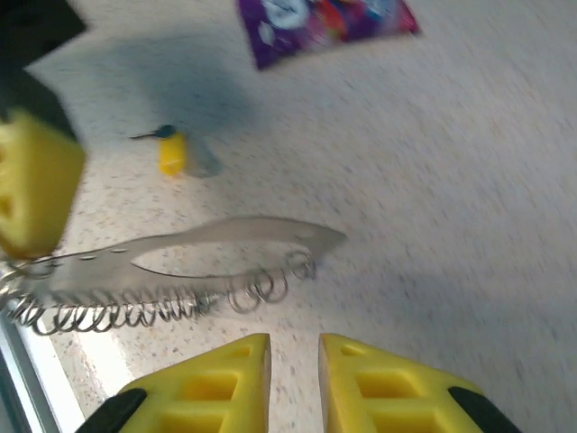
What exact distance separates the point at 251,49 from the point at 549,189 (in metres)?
0.30

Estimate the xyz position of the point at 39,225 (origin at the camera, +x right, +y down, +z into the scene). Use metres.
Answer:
(-0.071, 0.002, 0.098)

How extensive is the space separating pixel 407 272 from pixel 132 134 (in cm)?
25.7

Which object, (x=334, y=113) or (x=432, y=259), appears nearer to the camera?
(x=432, y=259)

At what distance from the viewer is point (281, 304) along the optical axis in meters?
0.25

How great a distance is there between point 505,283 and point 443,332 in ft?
0.20

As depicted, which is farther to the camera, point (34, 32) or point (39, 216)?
point (34, 32)

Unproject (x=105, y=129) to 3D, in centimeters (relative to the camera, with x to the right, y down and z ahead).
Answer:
(-16.4, -8.0, 31.0)

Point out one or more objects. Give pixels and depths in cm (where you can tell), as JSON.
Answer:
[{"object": "keyring", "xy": [198, 257]}, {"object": "yellow-headed key", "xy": [171, 152], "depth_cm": 29.0}]

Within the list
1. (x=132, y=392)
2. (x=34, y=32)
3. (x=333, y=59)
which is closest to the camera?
(x=132, y=392)

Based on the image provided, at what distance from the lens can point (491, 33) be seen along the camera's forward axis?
0.36m

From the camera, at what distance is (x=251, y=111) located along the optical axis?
0.32 meters

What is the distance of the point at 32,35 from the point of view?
128 millimetres

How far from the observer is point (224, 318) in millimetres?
249

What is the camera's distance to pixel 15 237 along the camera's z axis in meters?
0.09

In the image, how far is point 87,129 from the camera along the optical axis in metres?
0.31

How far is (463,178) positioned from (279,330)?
7.67 inches

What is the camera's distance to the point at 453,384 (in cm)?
6.4
